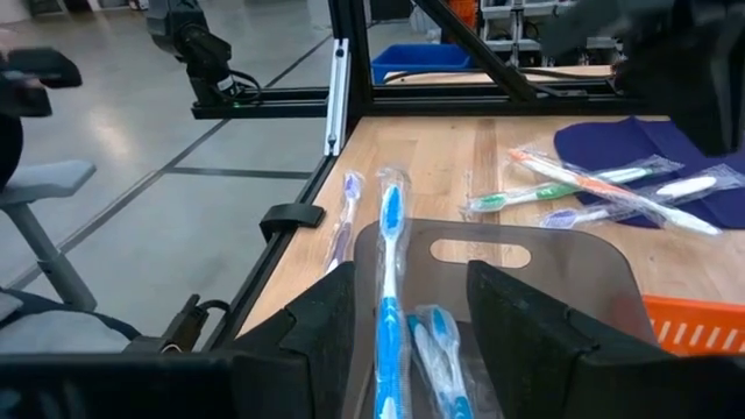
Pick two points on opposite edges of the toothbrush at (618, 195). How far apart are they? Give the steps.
True size ≈ 19.3 cm
Opposite edges: (510, 154), (717, 234)
Apparent size = √((717 − 510)² + (234 − 154)²) = 222 px
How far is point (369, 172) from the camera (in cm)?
42.6
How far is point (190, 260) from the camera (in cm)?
155.6
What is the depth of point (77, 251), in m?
1.68
